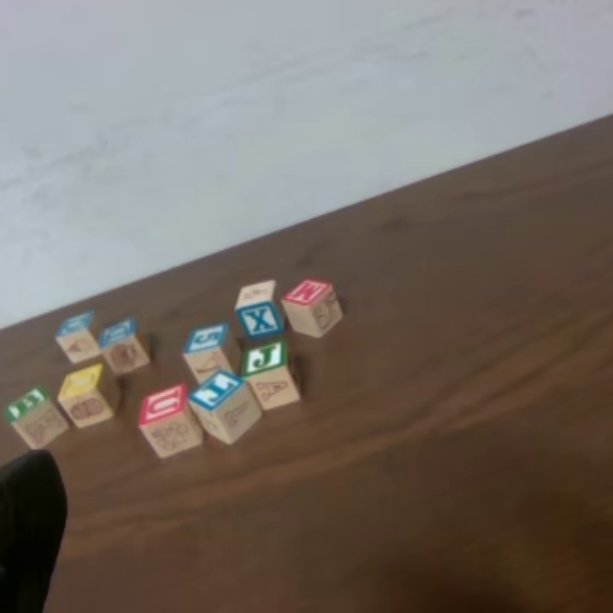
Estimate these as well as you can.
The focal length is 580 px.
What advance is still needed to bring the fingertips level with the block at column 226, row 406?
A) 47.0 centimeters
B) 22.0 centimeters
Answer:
B
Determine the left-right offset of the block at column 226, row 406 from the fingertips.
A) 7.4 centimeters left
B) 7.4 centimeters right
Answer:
A
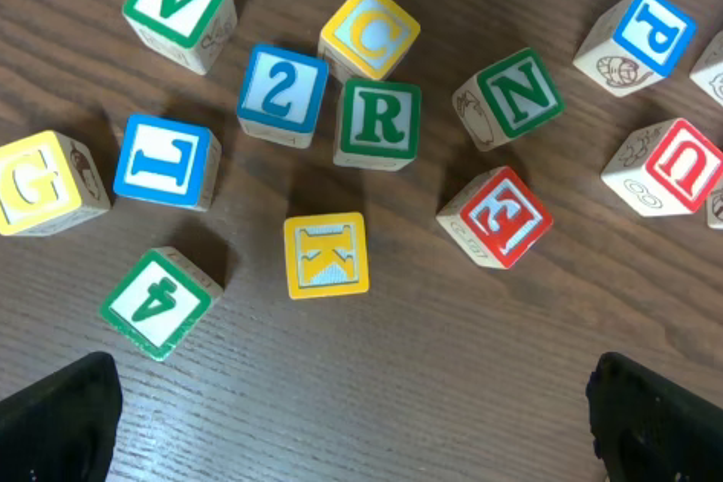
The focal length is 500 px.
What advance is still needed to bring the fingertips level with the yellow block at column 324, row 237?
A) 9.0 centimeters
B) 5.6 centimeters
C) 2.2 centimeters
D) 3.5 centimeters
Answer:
A
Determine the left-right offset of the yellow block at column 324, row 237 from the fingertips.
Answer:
0.9 centimeters left
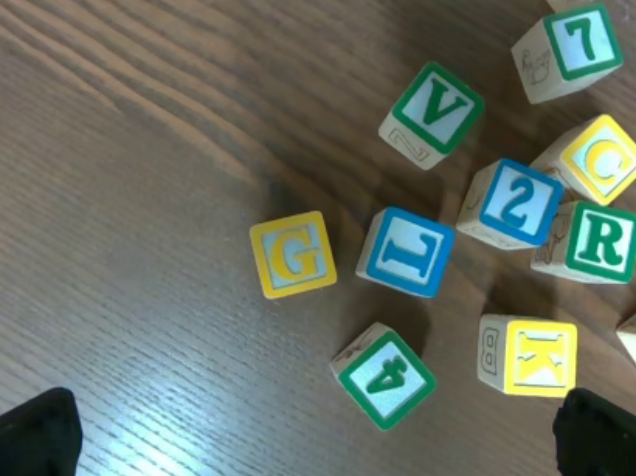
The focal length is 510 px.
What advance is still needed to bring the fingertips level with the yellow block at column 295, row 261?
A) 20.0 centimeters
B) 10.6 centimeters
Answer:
B
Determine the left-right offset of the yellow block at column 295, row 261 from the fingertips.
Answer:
0.7 centimeters left
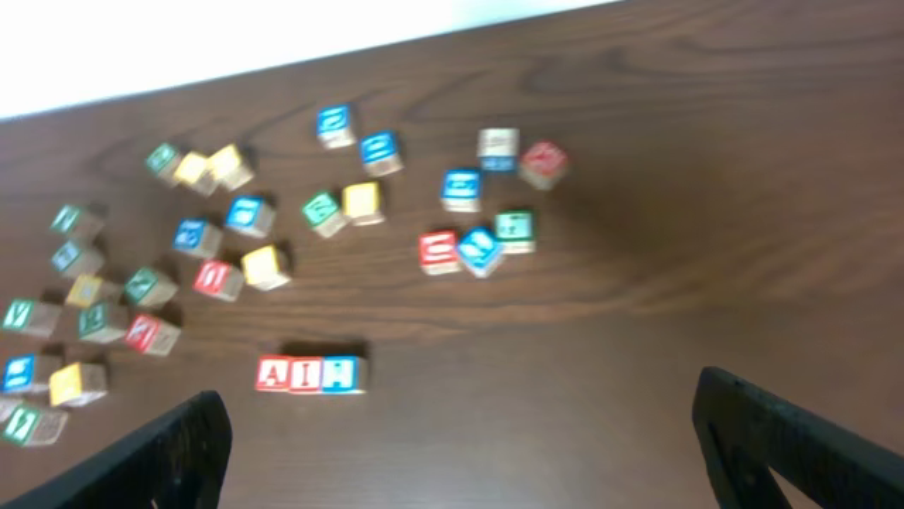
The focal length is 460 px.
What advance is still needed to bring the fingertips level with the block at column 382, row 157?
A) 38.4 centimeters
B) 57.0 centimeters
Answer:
A
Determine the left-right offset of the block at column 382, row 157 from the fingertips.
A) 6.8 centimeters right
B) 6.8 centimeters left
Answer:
B
